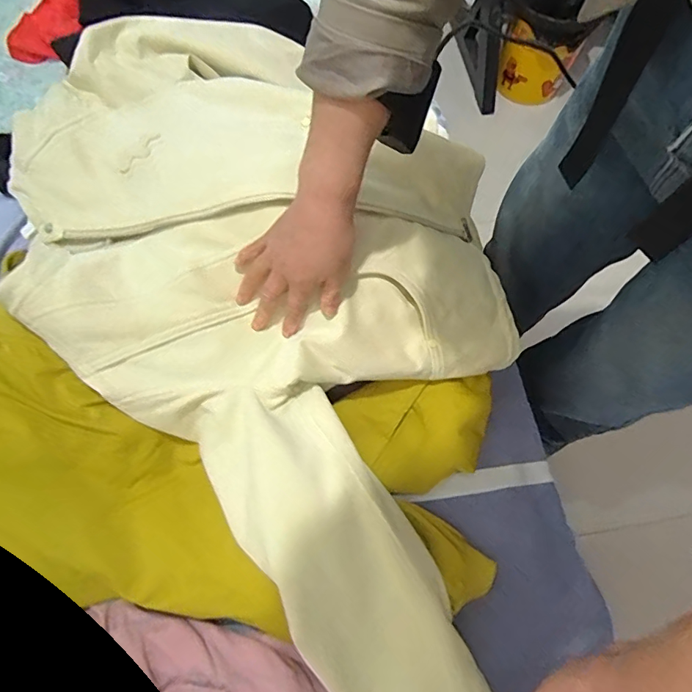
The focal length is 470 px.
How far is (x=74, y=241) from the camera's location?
0.497 m

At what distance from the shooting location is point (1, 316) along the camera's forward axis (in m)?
0.477

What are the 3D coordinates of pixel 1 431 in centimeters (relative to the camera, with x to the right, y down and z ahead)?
(-31.5, 7.9, 43.5)

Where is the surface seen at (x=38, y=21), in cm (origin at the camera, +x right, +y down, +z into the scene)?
(-48.9, -51.7, 75.9)

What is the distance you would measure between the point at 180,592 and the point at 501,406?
408mm

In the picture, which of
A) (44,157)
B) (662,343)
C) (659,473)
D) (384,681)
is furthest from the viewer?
(659,473)

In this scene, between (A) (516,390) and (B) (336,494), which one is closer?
(B) (336,494)

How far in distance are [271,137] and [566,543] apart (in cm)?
56.2

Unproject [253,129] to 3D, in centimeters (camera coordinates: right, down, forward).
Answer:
(-10.1, -23.9, 52.0)

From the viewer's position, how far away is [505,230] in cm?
63.6

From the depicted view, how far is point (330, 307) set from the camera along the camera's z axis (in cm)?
45.2

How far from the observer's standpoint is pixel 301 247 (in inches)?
16.18

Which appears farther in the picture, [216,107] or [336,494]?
[216,107]

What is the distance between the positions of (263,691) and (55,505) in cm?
25.7

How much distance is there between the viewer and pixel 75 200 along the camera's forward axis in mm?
500

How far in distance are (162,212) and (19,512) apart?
30.7cm

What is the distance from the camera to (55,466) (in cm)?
44.2

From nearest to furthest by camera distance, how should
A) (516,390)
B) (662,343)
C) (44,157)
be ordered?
1. (662,343)
2. (44,157)
3. (516,390)

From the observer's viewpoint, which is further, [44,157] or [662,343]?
[44,157]

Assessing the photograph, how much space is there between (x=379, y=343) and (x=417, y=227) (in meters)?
0.137

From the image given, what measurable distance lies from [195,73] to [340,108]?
1.022 feet

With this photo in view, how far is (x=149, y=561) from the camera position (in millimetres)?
440

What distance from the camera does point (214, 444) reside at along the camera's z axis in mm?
452
